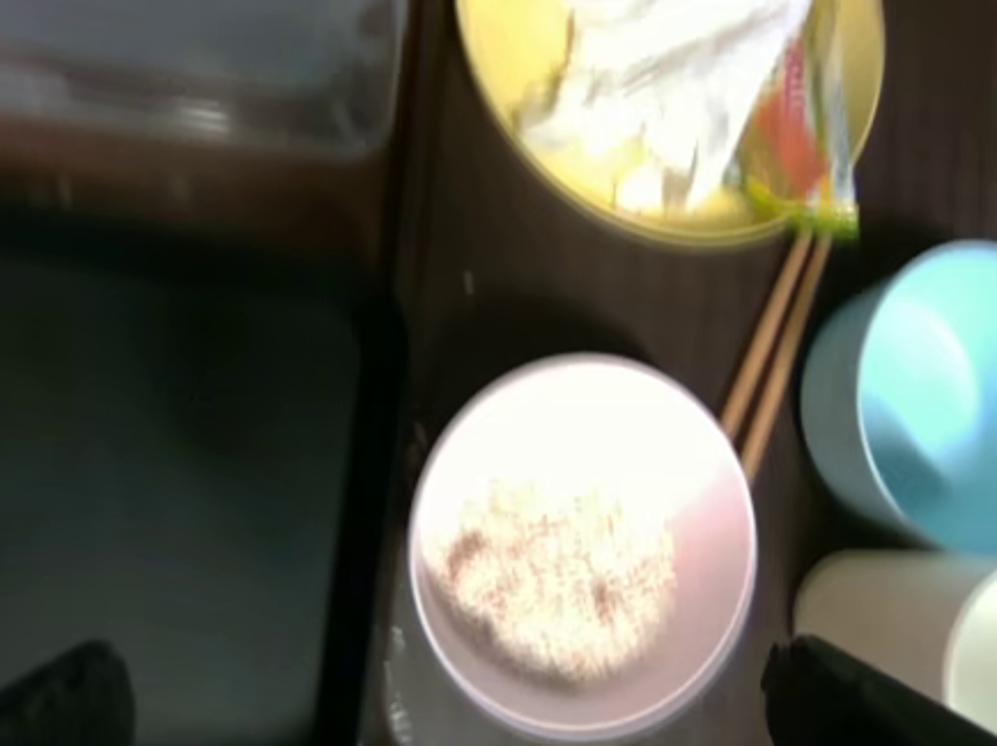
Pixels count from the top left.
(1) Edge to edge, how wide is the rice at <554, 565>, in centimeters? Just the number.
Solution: 8.0
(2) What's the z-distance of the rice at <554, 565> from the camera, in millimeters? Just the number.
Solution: 266
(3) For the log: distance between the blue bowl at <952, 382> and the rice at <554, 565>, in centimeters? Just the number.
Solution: 20.6
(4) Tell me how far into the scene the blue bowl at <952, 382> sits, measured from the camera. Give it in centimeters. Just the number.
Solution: 32.6
